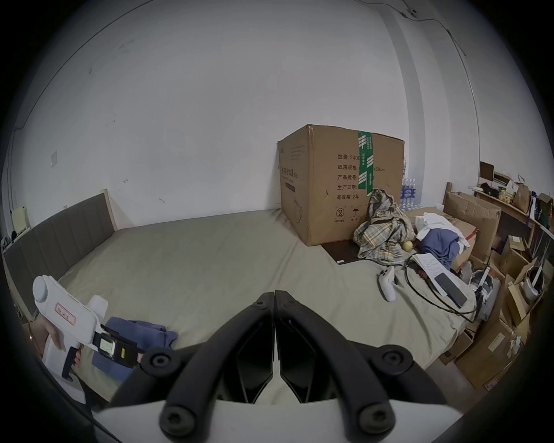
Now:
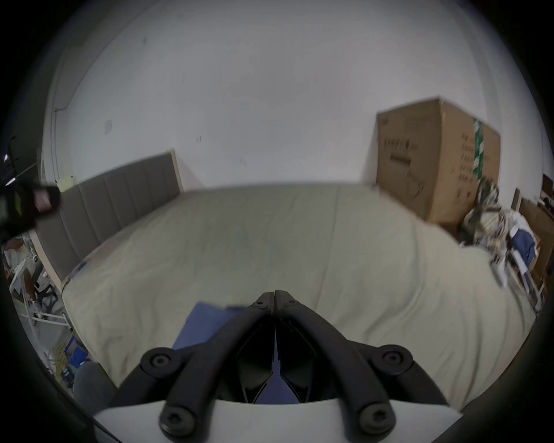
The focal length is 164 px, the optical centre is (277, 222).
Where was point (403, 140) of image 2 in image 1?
[289, 170]
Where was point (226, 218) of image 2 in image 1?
[144, 255]
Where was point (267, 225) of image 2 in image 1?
[169, 259]
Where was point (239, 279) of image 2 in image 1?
[143, 301]
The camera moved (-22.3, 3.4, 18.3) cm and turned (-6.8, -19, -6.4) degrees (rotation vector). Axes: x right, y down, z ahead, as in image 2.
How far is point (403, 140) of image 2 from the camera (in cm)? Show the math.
In image 1: (289, 170)
Lens distortion: too large to triangulate
Estimated depth ≈ 55.6 cm
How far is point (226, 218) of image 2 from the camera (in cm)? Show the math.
In image 1: (144, 255)
Lens distortion: too large to triangulate
Estimated depth ≈ 65.5 cm
